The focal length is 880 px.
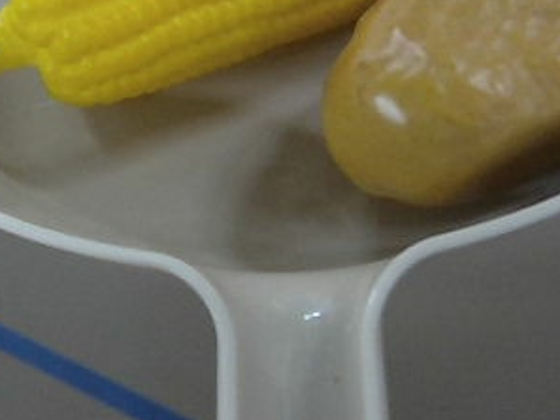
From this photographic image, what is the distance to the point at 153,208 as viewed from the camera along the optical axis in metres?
0.191

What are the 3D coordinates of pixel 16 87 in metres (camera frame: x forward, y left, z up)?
(0.196, 0.060, 0.028)

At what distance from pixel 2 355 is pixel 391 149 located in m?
0.268

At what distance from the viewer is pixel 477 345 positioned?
0.346 meters

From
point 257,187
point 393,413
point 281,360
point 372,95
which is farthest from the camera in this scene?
point 393,413

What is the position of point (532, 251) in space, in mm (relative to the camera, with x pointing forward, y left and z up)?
(356, -101, -17)

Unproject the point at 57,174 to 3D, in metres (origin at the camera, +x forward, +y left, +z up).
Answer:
(0.193, 0.049, 0.008)

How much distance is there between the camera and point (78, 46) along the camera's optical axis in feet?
0.561

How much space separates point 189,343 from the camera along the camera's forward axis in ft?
1.203

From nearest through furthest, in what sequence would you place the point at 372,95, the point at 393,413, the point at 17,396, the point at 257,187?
the point at 372,95
the point at 257,187
the point at 393,413
the point at 17,396

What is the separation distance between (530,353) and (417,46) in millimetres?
214

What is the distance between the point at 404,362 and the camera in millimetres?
348

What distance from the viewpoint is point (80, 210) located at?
0.626 feet

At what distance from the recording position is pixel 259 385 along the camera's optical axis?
13.9 centimetres

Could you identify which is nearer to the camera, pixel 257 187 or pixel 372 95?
pixel 372 95

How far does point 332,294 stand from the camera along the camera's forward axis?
0.142 m

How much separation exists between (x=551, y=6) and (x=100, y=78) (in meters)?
0.087

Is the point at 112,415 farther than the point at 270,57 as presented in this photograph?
Yes

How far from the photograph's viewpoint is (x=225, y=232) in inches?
7.39

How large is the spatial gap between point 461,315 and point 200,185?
0.189m

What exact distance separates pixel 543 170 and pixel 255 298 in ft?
0.211

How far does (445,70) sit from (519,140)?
0.018 meters

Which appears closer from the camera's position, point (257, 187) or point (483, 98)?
point (483, 98)
